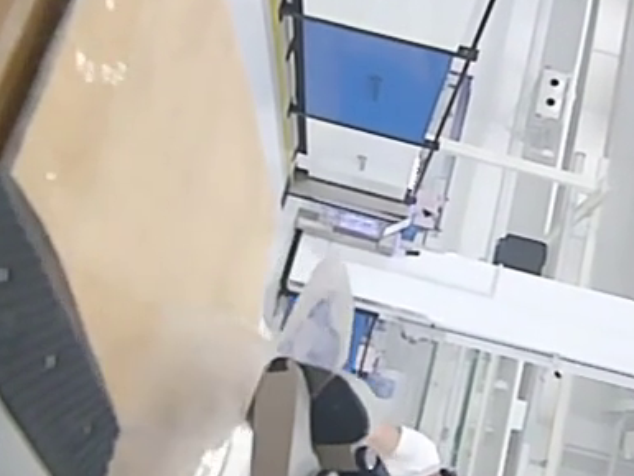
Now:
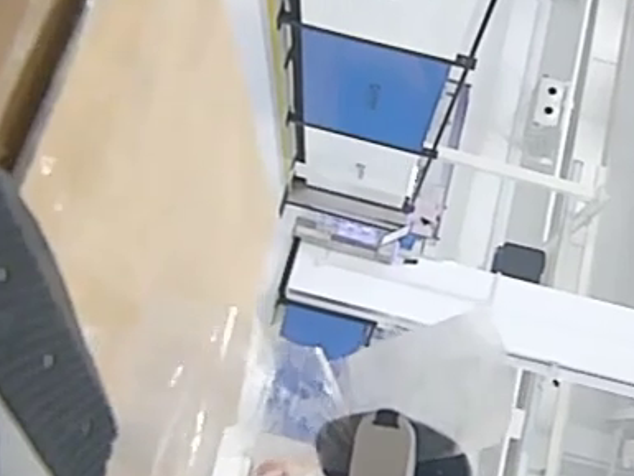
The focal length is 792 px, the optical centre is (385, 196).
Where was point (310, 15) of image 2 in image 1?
[312, 7]
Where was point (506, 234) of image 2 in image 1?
[508, 226]
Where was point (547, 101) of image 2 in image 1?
[549, 92]
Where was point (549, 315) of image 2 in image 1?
[551, 307]
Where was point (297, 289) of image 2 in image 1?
[298, 280]
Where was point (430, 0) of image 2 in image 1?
out of view
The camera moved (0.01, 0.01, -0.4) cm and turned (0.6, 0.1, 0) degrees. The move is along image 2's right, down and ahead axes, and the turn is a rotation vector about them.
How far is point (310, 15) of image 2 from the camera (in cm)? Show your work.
In image 1: (312, 7)
Lens distortion: small
Without the rotation = (312, 7) rotated by (-0.6, -0.1, 0) degrees = (311, 16)
Disparity in x = 311 - 310 = 1 px, too small to triangulate
Estimated depth: about 408.0 cm
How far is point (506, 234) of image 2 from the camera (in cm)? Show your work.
In image 1: (508, 226)
Lens distortion: small
Without the rotation = (508, 226) rotated by (-0.6, -0.1, 0) degrees = (507, 234)
Disparity in x = 507 - 506 = 1 px, too small to triangulate
Estimated depth: about 658.5 cm
